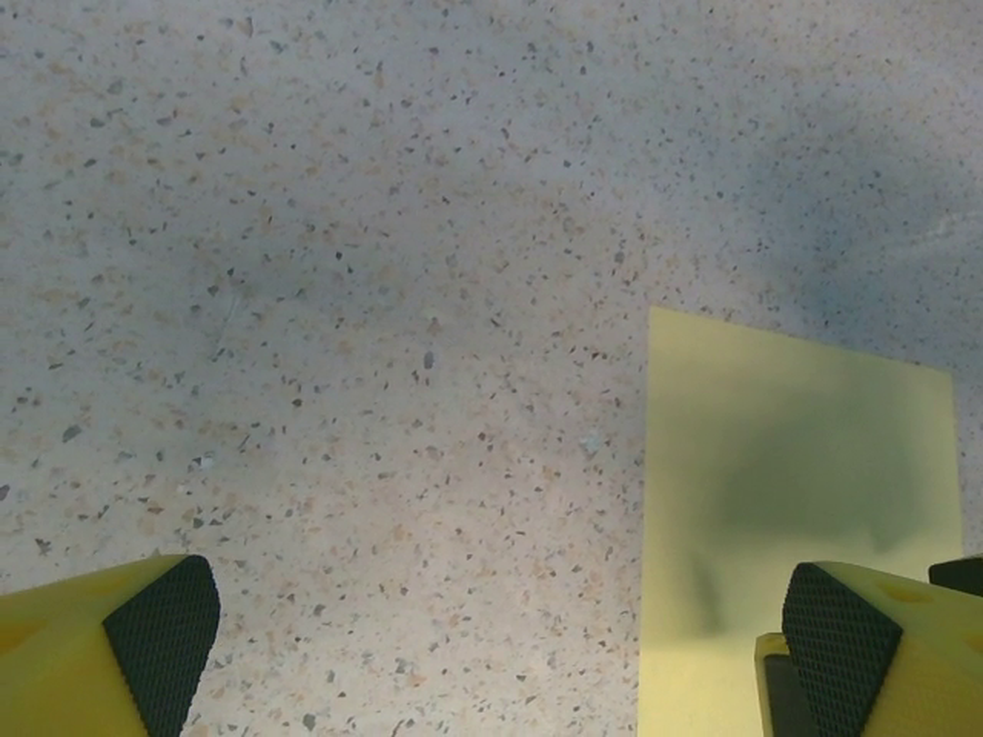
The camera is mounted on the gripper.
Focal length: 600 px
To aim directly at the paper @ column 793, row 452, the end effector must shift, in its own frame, down.
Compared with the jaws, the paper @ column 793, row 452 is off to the right.
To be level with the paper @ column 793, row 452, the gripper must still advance 13.9 cm.
